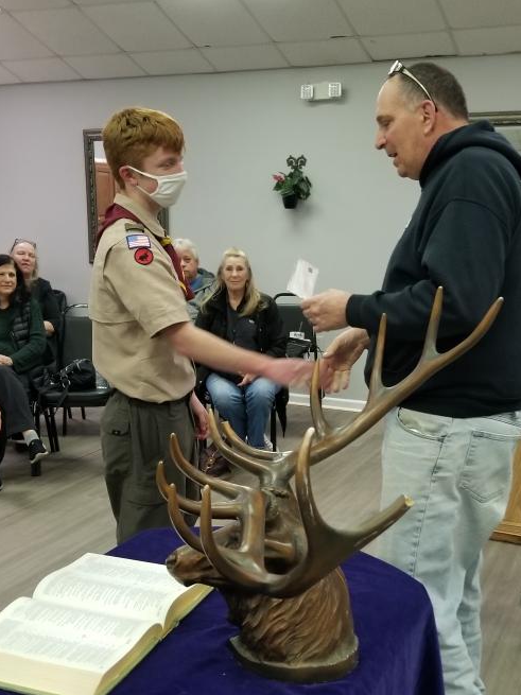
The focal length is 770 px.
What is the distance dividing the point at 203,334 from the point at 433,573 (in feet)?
2.31

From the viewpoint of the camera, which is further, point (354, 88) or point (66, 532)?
point (354, 88)

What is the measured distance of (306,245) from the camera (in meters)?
6.02

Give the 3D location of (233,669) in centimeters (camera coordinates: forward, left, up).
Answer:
(106, 4, -44)

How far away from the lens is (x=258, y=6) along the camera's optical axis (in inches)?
198

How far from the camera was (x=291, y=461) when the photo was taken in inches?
47.6

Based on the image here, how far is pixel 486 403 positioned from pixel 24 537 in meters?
2.61

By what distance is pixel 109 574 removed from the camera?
129 cm

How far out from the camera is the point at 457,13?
15.6 feet

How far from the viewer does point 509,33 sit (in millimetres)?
4868

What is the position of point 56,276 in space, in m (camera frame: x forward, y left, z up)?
(6.98, 1.82, 0.64)

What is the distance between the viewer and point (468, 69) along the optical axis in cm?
527

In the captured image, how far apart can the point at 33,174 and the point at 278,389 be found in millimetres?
3606

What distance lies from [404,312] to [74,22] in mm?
4963

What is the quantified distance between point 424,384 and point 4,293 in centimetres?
372

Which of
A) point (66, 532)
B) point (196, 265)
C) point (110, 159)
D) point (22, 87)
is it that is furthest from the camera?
point (22, 87)

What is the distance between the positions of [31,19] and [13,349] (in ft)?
8.42

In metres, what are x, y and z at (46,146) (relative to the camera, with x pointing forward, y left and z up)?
(6.90, 1.90, 1.78)

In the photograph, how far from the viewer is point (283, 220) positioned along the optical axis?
238 inches

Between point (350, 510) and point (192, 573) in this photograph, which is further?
point (350, 510)

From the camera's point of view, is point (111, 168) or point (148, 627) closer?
point (148, 627)

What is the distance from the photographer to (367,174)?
572 centimetres

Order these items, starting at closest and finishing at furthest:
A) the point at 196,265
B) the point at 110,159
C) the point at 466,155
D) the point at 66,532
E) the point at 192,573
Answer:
the point at 192,573 → the point at 466,155 → the point at 110,159 → the point at 66,532 → the point at 196,265
